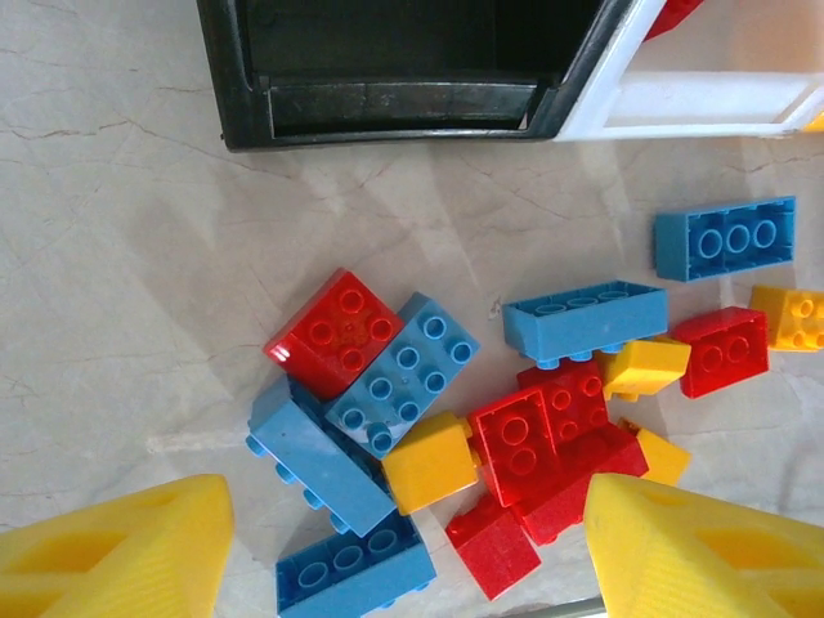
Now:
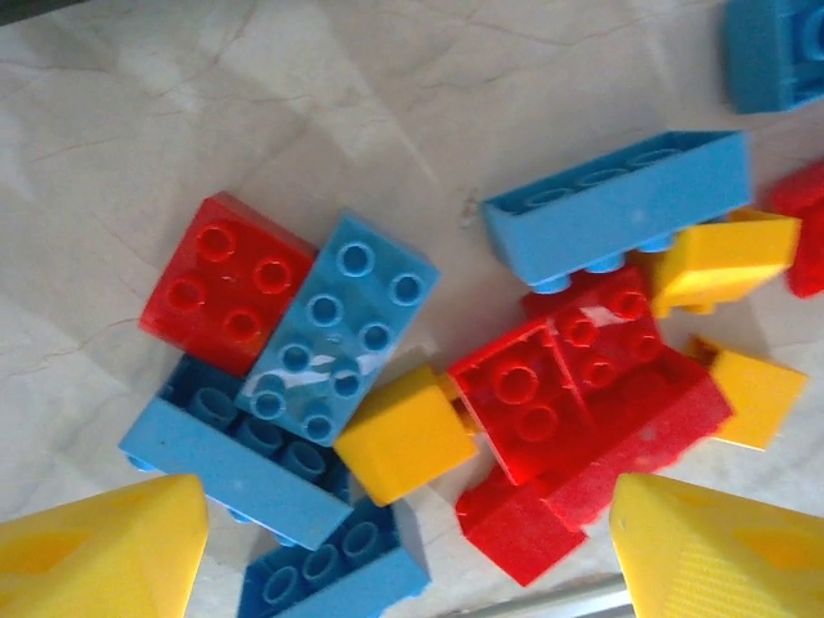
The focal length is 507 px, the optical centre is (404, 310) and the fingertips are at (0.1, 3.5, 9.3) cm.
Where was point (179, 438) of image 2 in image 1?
[297, 433]
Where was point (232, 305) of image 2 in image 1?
[349, 345]
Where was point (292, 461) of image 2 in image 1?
[359, 465]
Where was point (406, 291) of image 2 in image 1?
[461, 354]
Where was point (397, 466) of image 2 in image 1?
[421, 484]
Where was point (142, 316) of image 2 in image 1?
[267, 343]
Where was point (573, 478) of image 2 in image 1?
[541, 506]
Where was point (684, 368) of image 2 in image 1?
[618, 437]
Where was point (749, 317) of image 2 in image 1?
[657, 409]
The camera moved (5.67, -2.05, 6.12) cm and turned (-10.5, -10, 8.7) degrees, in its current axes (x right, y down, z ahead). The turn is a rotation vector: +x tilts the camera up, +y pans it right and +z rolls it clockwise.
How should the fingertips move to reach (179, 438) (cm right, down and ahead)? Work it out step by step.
In image 1: (297, 433)
Lens distortion: small
With the camera's turn undone = (297, 433) rotated by (10.5, 10, -8.7) degrees = (401, 344)
Disparity in x = 401 - 179 = 222 px
Pixels from centre = 401 - 404 = -3 px
Depth = (focal length · move right - pixels from centre · move ahead) / disparity = (507 · 5.67 - (-3) · 6.12) / 222 = (2874.69 - (-18.36)) / 222 = 2893.05 / 222 = 13.0 cm
Right of the camera = (x - centre x) · depth / focal length = (179 - 404) · 13.0 / 507 = -5.8 cm
Down from the camera = (y - centre y) · depth / focal length = (438 - 310) · 13.0 / 507 = 3.3 cm
From the fingertips = (right, down, depth) - fingertips = (-5.8, 3.3, 13.0) - (0.1, 3.5, 9.3) = (-5.9, -0.2, 3.7) cm
Between the fingers? no
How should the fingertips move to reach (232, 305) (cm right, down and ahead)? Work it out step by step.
In image 1: (349, 345)
Lens distortion: small
With the camera's turn undone = (349, 345) rotated by (10.5, 10, -8.7) degrees = (436, 253)
Disparity in x = 436 - 232 = 204 px
Pixels from centre = 436 - 404 = 32 px
Depth = (focal length · move right - pixels from centre · move ahead) / disparity = (507 · 5.67 - 32 · 6.12) / 204 = (2874.69 - 195.84) / 204 = 2678.85 / 204 = 13.1 cm
Right of the camera = (x - centre x) · depth / focal length = (232 - 404) · 13.1 / 507 = -4.4 cm
Down from the camera = (y - centre y) · depth / focal length = (305 - 310) · 13.1 / 507 = -0.1 cm
From the fingertips = (right, down, depth) - fingertips = (-4.4, -0.1, 13.1) - (0.1, 3.5, 9.3) = (-4.5, -3.6, 3.8) cm
Between the fingers? no
